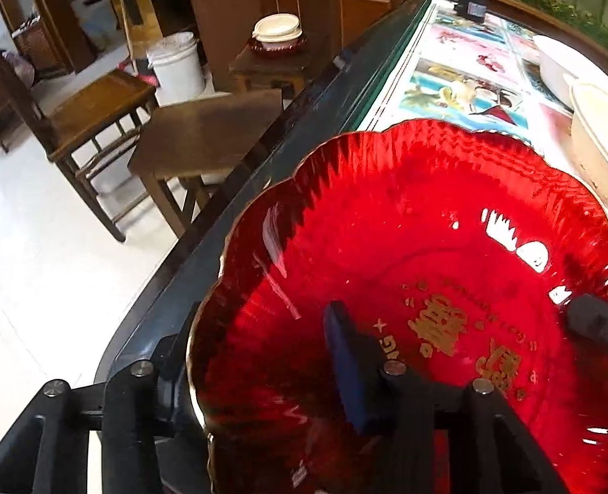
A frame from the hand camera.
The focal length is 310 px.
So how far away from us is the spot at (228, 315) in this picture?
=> 9.9 centimeters.
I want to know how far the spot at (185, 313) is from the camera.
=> 13.4 centimeters.
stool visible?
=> Yes.
